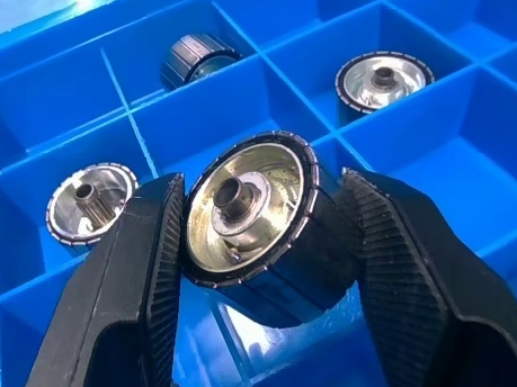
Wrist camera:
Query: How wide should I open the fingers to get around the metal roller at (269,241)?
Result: 3 cm
